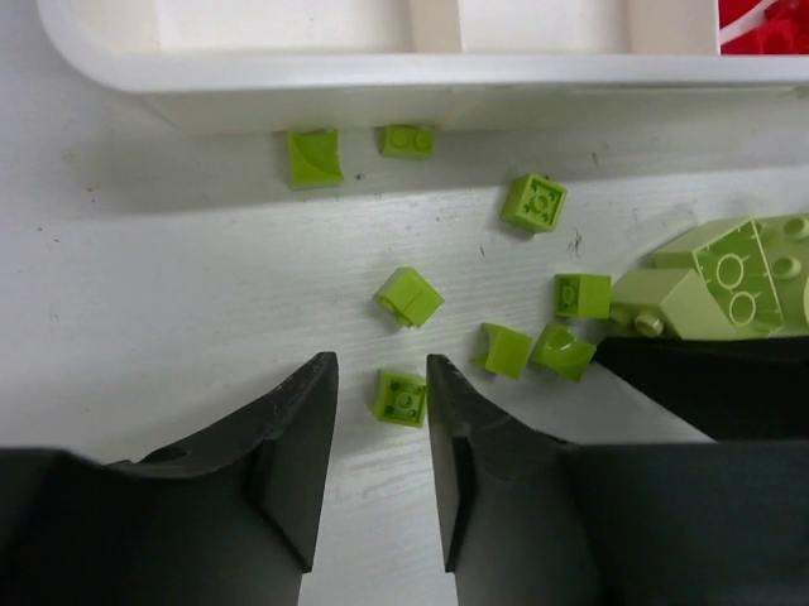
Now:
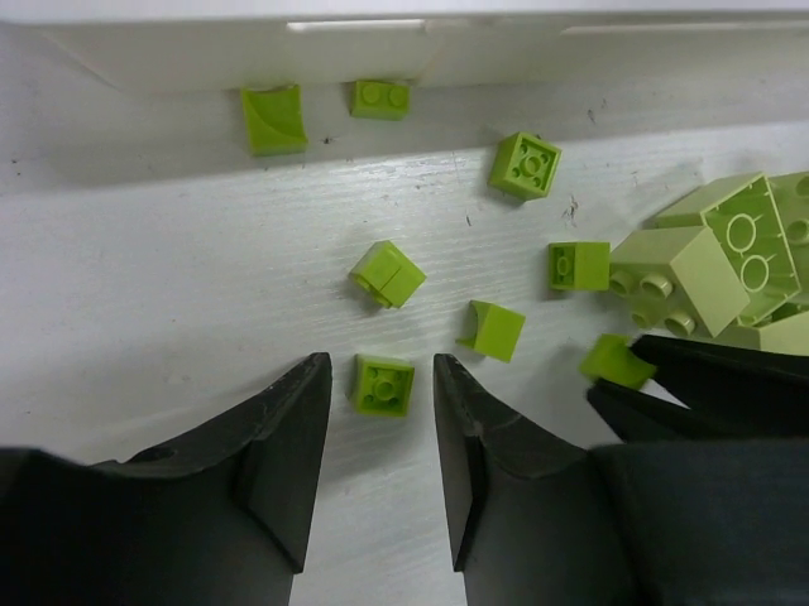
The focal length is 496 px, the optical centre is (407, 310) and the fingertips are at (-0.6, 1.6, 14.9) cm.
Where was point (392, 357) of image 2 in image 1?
[411, 372]
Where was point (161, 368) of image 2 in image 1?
[204, 375]
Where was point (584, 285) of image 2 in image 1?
[587, 314]
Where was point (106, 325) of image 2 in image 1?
[159, 334]
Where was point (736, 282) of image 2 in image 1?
[722, 318]
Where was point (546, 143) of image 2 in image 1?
[554, 183]
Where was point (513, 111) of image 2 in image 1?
[525, 154]
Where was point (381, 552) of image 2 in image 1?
[393, 553]
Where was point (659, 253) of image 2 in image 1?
[650, 293]
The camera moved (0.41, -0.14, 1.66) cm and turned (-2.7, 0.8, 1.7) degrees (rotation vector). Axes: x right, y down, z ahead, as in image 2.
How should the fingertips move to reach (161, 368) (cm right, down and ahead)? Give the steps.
In image 1: (204, 375)
Lens distortion: small
Corrected for the turn = (204, 375) rotated by (2.7, -0.8, -1.7) degrees = (199, 358)
Disparity in x = 199 - 161 = 38 px
Pixels from centre = 199 - 407 = -208 px
Depth = (focal length * move right - pixels from centre * move ahead) / disparity = (496 * 0.41 - (-208) * 1.66) / 38 = (203.36 - (-345.28)) / 38 = 548.64 / 38 = 14.4 cm
Right of the camera = (x - centre x) * depth / focal length = (161 - 407) * 14.4 / 496 = -7.1 cm
Down from the camera = (y - centre y) * depth / focal length = (368 - 310) * 14.4 / 496 = 1.7 cm
Offset = (right, down, depth) - fingertips = (-7.1, 1.7, 14.4) - (-0.6, 1.6, 14.9) = (-6.5, 0.1, -0.5) cm
Between the fingers? no
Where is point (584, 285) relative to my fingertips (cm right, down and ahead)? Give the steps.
In image 1: (587, 314)
Lens distortion: small
Corrected for the turn = (587, 314) rotated by (2.7, -0.8, -1.7) degrees = (579, 285)
Disparity in x = 579 - 584 = -5 px, too small to triangulate
Depth by eye ≈ 16.1 cm
Right of the camera = (x - centre x) * depth / focal length = (584 - 407) * 16.1 / 496 = 5.7 cm
Down from the camera = (y - centre y) * depth / focal length = (285 - 310) * 16.1 / 496 = -0.8 cm
Offset = (right, down, depth) - fingertips = (5.7, -0.8, 16.1) - (-0.6, 1.6, 14.9) = (6.3, -2.4, 1.2) cm
Between the fingers? no
